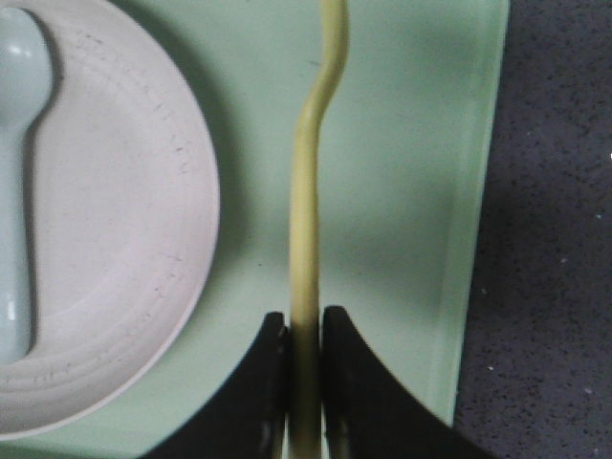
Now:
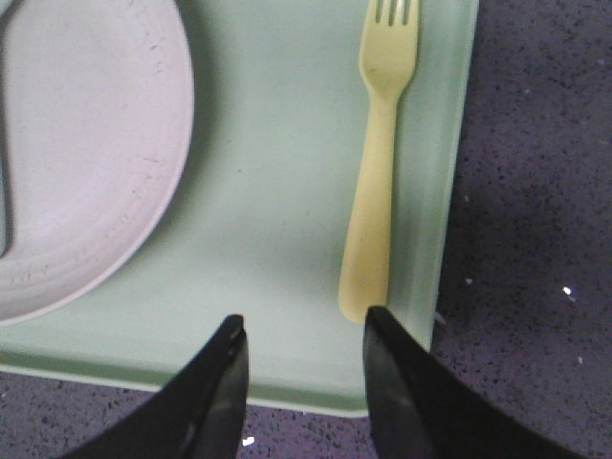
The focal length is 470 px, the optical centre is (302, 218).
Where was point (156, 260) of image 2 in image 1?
[176, 356]
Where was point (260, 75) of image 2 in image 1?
[281, 173]
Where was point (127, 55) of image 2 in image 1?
[153, 156]
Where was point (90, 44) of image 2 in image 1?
[117, 145]
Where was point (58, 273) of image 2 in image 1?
[81, 373]
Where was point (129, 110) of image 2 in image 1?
[154, 209]
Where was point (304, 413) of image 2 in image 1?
out of view
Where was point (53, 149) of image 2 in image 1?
[78, 247]
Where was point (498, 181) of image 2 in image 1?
[516, 277]
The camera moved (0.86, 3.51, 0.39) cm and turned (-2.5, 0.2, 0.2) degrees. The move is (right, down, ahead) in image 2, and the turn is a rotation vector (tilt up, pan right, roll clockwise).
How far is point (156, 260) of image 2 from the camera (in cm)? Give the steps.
In image 1: (176, 356)
Lens distortion: small
With the camera's turn undone = (176, 356) rotated by (2.5, -0.2, -0.2) degrees = (176, 335)
Disparity in y = 335 - 260 = 75 px
Pixels from centre = 335 - 218 = 117 px
Depth = (focal length × move down - pixels from centre × move ahead) / disparity = (470 × 3.51 - 117 × 0.39) / 75 = (1649.7 - 45.63) / 75 = 1604.07 / 75 = 21.4 cm
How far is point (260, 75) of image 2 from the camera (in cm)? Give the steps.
In image 1: (281, 173)
Lens distortion: small
With the camera's turn undone = (281, 173) rotated by (2.5, -0.2, -0.2) degrees = (279, 152)
Disparity in y = 152 - 75 = 77 px
Pixels from centre = 152 - 218 = -66 px
Depth = (focal length × move down - pixels from centre × move ahead) / disparity = (470 × 3.51 - (-66) × 0.39) / 77 = (1649.7 - (-25.74)) / 77 = 1675.44 / 77 = 21.8 cm
